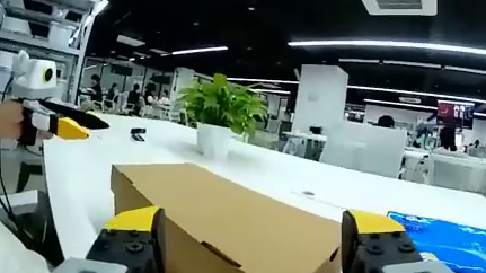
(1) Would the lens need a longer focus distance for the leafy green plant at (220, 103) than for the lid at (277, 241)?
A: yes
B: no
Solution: A
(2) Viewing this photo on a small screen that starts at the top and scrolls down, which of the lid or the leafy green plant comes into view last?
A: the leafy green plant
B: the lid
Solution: B
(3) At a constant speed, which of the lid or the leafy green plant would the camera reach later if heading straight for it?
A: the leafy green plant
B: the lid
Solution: A
